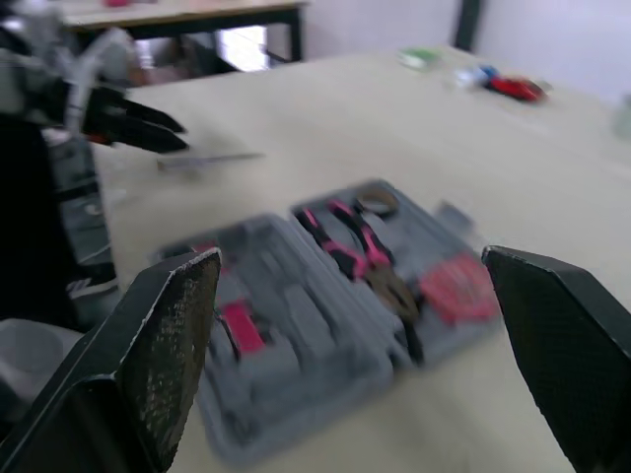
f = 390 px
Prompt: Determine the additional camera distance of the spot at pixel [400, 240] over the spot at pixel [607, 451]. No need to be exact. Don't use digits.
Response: twenty-eight centimetres

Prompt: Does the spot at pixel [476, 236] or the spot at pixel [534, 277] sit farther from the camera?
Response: the spot at pixel [476, 236]

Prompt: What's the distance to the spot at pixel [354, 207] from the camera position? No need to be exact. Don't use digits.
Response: thirty-eight centimetres

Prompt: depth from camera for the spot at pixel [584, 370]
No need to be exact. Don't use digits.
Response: six centimetres

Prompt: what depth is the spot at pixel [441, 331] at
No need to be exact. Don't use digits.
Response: twenty-eight centimetres

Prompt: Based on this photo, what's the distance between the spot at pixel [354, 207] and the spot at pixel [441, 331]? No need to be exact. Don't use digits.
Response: fifteen centimetres

